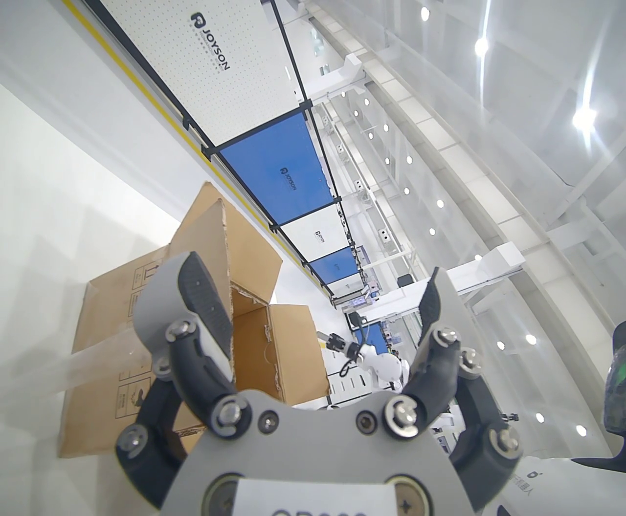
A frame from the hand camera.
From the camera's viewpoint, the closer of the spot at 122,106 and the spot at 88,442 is the spot at 88,442.
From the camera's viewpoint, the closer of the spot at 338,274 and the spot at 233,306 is the spot at 233,306.
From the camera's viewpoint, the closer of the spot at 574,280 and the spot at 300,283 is the spot at 300,283.
